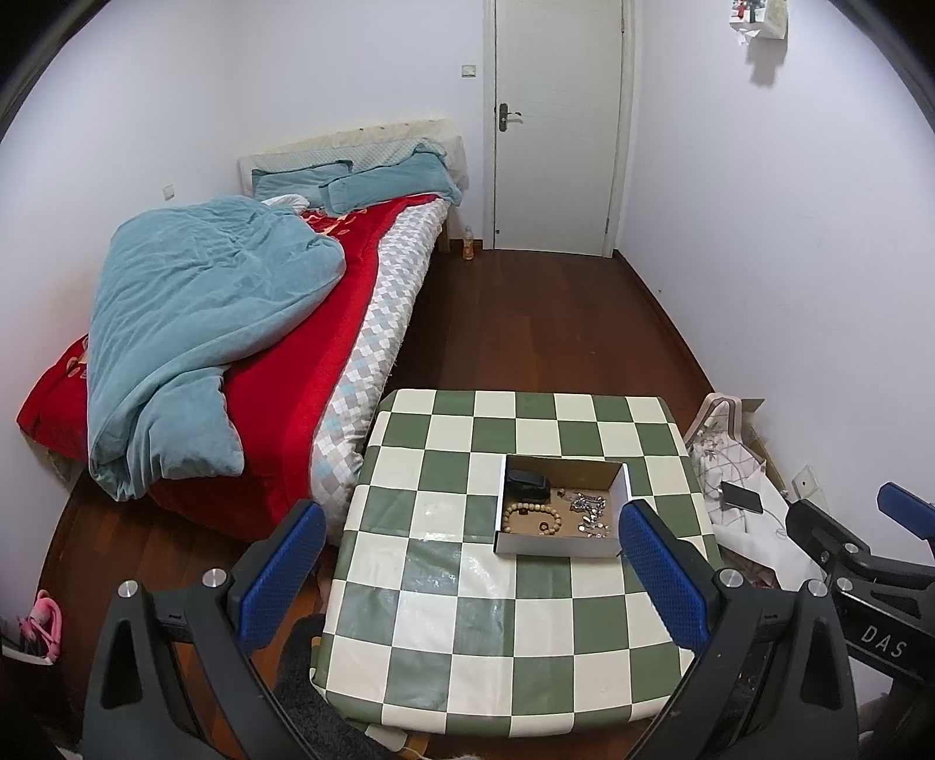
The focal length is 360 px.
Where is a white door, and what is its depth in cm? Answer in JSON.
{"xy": [555, 116], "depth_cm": 165.8}
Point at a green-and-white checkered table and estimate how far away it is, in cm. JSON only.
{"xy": [467, 632], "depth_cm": 37.6}
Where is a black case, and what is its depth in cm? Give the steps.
Position in the image: (526, 483)
Edge pixels: (504, 482), (550, 491)
Size in the image = sqrt((550 - 504)**2 + (491 - 482)**2) = 47 px
Physical size ~ 6.7 cm
Distance = focal length * physical size / size in the image = 360 * 6.7 / 47 = 51.3 cm
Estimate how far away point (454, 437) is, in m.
0.607
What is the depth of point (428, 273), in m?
2.079
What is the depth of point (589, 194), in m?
2.011
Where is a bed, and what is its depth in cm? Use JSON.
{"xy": [245, 351], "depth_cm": 63.8}
